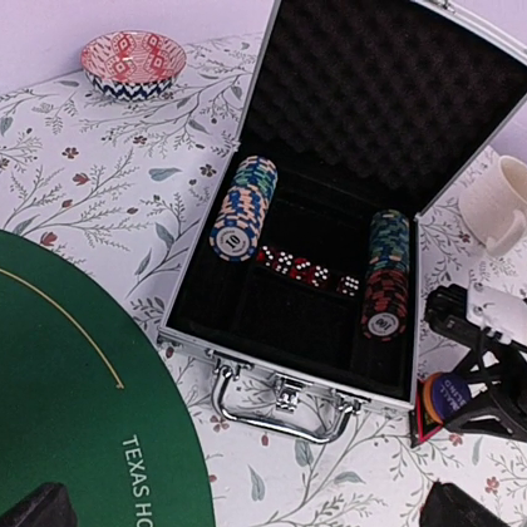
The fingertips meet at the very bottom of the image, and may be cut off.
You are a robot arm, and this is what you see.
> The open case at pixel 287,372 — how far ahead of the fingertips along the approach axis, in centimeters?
18.4
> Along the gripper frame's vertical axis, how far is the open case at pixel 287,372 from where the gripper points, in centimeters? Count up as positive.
-9.0
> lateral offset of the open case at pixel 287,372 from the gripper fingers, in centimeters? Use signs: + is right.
+2.9
